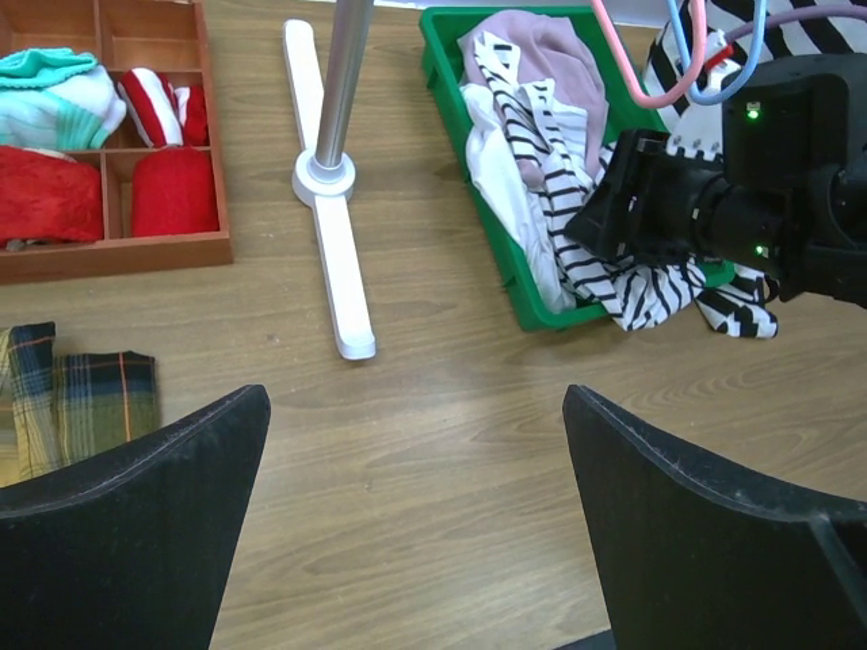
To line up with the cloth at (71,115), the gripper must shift left.
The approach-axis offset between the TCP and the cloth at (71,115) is 31 centimeters.
